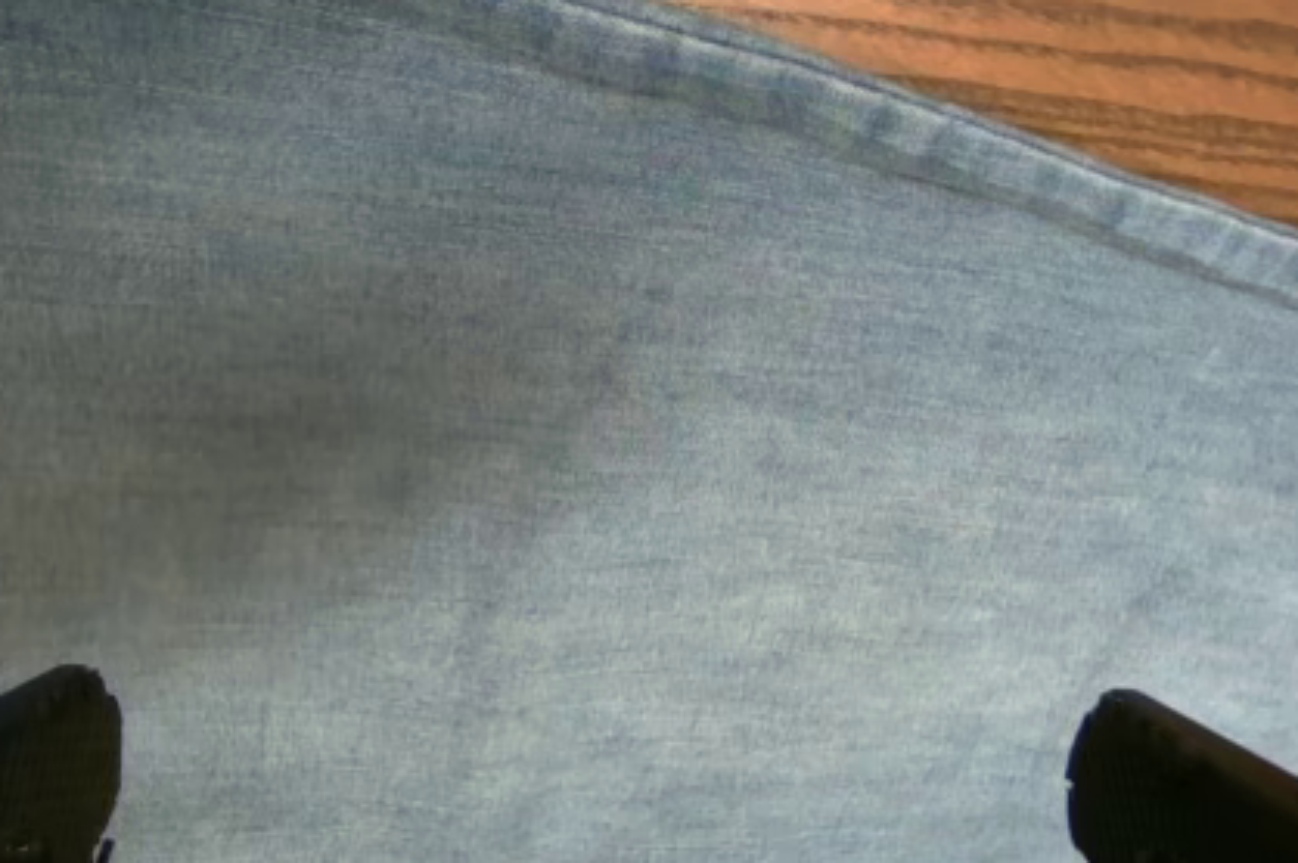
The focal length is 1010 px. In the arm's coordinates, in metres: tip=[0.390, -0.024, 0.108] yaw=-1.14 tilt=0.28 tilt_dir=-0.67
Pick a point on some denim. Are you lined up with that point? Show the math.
Denim: pixel (305, 321)
Where the gripper would land: (452, 353)
Error right in the picture ~ -0.027 m
Error up in the picture ~ 0.008 m
Picture right, in the arm's axes = (cos(yaw), sin(yaw)) = (cos(-1.14), sin(-1.14)) = (0.418, -0.909)
Picture up, in the arm's axes = (-sin(yaw), cos(yaw)) = (0.909, 0.418)
Move = error right * picture right + error up * picture up = -0.027 * (0.418, -0.909) + 0.008 * (0.909, 0.418) = (-0.004, 0.028) m
Goal = tip + move = (0.390, -0.024) + (-0.004, 0.028) = (0.386, 0.004) m
Length of the move = sqrt((-0.004)**2 + 0.028**2) = 0.028 m
Lined up (within 0.02 m)? 0.028 >= 0.02, so no
